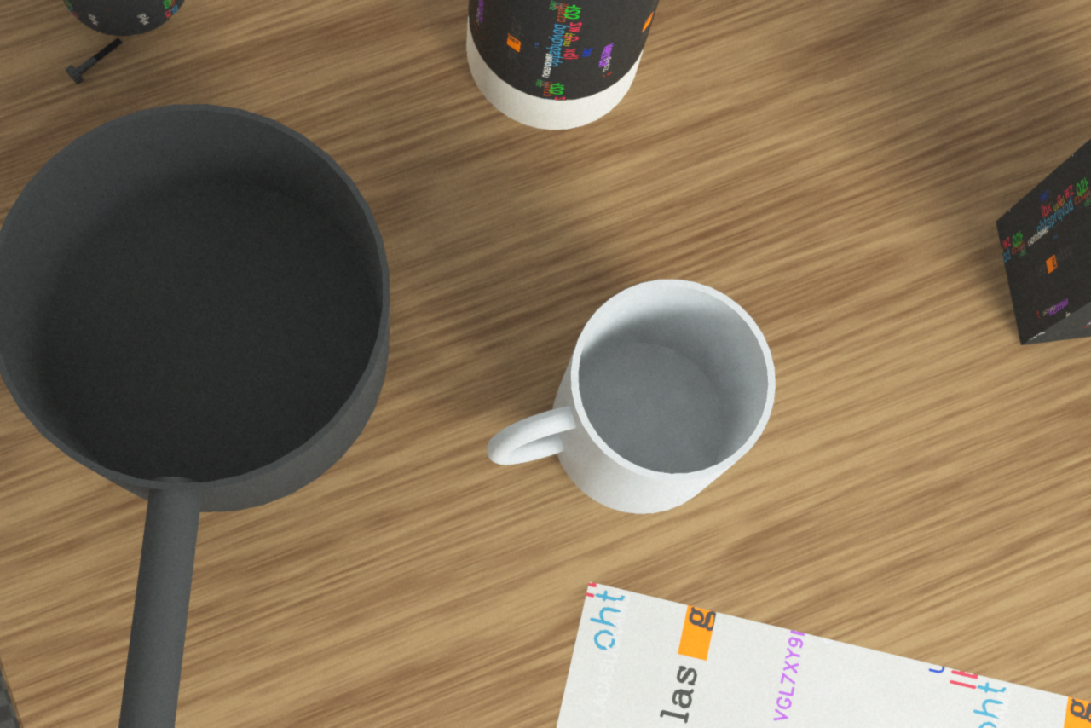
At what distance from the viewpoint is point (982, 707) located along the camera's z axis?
779 mm

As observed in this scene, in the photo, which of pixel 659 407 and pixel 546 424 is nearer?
pixel 546 424

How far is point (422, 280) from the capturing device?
80.3 cm

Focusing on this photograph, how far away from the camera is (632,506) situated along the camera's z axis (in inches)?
30.15

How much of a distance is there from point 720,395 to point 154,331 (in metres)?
0.273

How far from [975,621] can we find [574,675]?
0.195m

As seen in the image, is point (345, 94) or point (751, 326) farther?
point (345, 94)

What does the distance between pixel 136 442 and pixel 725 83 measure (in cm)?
34.3

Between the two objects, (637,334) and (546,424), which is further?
(637,334)

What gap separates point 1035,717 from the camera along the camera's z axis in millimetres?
779

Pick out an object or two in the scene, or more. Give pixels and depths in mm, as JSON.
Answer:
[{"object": "pot", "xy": [192, 333], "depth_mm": 786}, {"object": "bolt", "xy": [91, 61], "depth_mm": 808}]

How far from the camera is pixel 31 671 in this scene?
0.751 metres

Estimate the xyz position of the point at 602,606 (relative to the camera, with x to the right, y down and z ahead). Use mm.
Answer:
(27, 115, 776)

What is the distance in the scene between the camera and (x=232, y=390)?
781 millimetres

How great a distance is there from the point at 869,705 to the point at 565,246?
0.869ft

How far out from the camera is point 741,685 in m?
0.773

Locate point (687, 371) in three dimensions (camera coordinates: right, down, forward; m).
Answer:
(0.069, 0.004, 0.799)

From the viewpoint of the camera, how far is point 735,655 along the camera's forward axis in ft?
2.544
